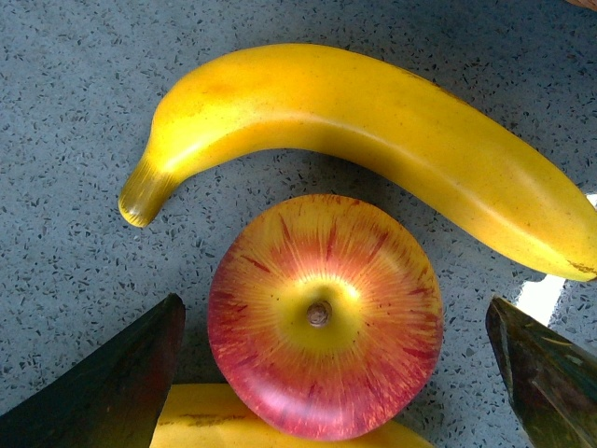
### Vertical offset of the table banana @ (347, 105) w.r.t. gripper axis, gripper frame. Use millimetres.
40 up

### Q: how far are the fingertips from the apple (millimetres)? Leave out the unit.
4

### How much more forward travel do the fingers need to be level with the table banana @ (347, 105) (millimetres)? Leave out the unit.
66

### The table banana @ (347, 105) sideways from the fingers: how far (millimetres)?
10 to the right

